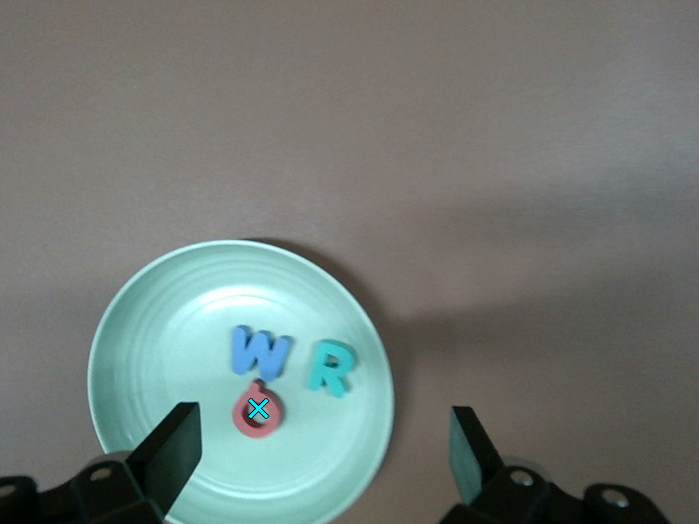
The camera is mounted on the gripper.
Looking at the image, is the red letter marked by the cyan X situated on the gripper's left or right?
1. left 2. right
1
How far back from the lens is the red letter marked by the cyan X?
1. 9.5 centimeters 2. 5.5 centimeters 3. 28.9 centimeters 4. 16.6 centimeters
3
